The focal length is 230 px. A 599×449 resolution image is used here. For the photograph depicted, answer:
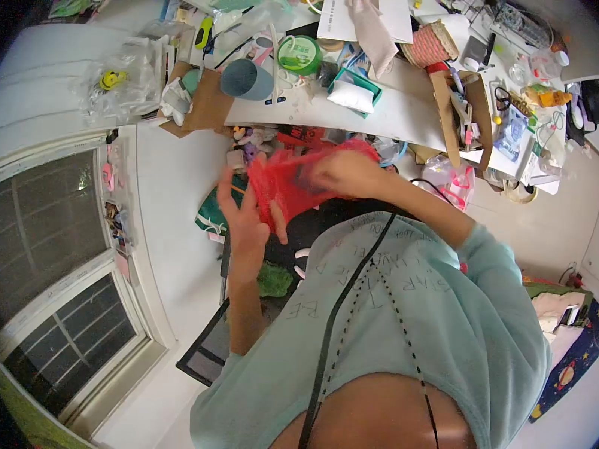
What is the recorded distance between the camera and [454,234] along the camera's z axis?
28.5 cm

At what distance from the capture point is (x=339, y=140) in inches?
36.75

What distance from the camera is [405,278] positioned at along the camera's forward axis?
22.9cm

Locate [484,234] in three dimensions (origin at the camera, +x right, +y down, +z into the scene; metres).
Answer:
(0.265, 0.012, 0.251)

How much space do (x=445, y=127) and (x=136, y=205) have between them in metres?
0.95

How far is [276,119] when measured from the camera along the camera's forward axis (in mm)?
539

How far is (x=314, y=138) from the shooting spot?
100.3 centimetres

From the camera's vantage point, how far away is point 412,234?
1.255ft

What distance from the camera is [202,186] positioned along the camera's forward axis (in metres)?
0.97

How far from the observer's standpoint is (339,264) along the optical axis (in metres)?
0.32

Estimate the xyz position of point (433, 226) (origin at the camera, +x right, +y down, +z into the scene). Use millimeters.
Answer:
(196, 2, 295)

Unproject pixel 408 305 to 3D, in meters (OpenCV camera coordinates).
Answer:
(0.106, 0.079, 0.198)

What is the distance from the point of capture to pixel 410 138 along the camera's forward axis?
0.46 meters
